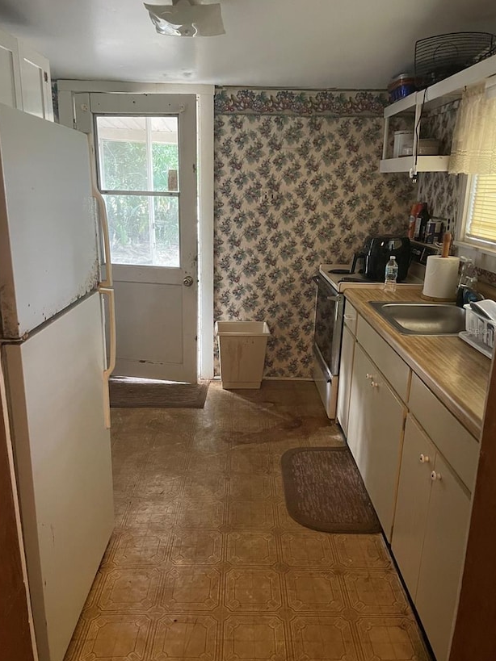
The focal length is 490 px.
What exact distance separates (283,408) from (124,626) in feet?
6.31

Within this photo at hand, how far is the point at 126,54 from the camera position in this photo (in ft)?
8.75

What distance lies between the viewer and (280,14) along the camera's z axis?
199 centimetres

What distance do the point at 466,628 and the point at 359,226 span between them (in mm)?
2955

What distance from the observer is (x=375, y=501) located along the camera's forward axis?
2.21 metres

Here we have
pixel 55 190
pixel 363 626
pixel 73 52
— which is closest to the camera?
pixel 55 190

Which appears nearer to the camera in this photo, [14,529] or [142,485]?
[14,529]

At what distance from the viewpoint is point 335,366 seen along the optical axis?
121 inches

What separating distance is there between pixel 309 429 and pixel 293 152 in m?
1.97

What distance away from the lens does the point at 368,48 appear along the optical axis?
97.0 inches

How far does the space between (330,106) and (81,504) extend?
9.93 ft

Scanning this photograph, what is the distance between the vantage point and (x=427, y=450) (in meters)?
1.59

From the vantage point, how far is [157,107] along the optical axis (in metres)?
3.30

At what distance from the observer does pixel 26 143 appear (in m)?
1.24

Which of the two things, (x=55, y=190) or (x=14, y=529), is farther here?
(x=55, y=190)

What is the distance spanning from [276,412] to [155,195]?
1.75m

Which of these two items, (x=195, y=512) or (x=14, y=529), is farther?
(x=195, y=512)

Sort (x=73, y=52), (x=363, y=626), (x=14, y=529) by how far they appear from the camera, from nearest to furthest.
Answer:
(x=14, y=529) < (x=363, y=626) < (x=73, y=52)

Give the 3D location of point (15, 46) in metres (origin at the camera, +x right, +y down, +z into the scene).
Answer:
(-0.84, -1.02, 1.76)

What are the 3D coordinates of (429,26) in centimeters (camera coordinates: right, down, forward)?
(78, -131, 211)

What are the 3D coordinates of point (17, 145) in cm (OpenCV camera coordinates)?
(-56, -45, 119)

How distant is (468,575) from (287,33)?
2.24 m

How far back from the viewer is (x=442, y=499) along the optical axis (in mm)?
1463
